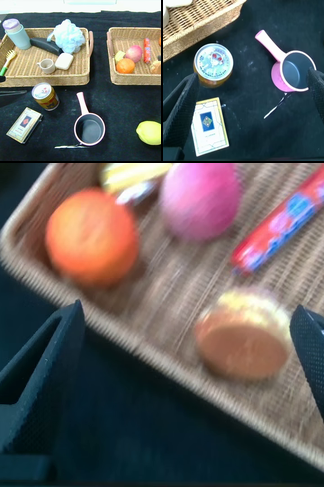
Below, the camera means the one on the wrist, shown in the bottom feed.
1. Between the point at x=116, y=180 and the tuber at x=245, y=343, which is at greater depth?
the point at x=116, y=180
2. Calculate the distance from the point at x=160, y=225 to the tuber at x=245, y=343.
about 146 mm
3. In this picture, how far from the camera is the point at x=276, y=240?
about 266 mm
4. closer one? the point at x=113, y=289 / the point at x=317, y=387
the point at x=317, y=387
5. Tell me the distance between the camera and the point at x=318, y=200.
about 266 mm
6. From the camera, how far is the point at x=41, y=212?
about 235 mm
7. Is the point at x=160, y=225 less than 600 mm out from the lens?
yep
